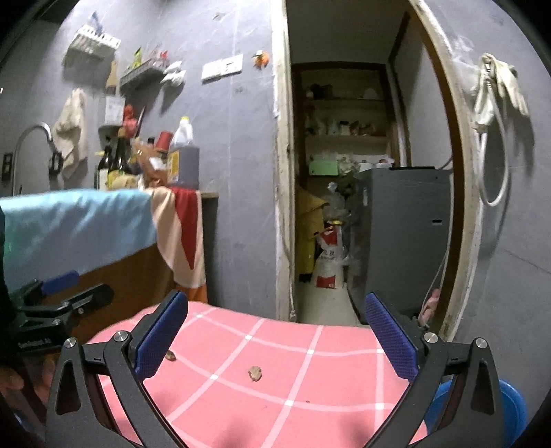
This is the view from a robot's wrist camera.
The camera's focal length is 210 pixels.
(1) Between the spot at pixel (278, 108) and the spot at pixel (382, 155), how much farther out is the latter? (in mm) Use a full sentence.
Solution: Along the optical axis, the spot at pixel (382, 155) is offset behind the spot at pixel (278, 108) by 1048 mm.
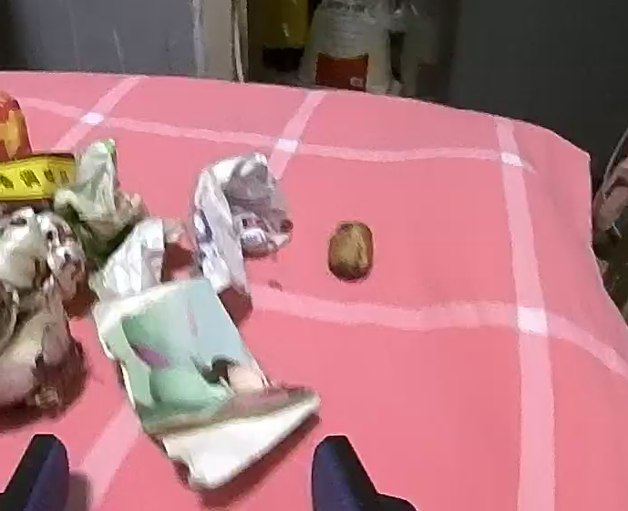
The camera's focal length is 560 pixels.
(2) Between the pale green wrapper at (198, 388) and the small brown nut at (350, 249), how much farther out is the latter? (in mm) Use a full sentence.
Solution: Along the optical axis, the small brown nut at (350, 249) is offset behind the pale green wrapper at (198, 388) by 59 mm.
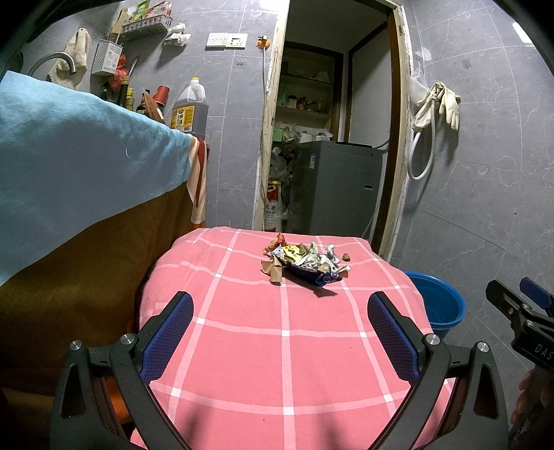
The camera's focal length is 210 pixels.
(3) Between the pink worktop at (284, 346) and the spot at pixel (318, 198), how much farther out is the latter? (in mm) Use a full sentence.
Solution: Along the optical axis, the spot at pixel (318, 198) is offset behind the pink worktop at (284, 346) by 1065 mm.
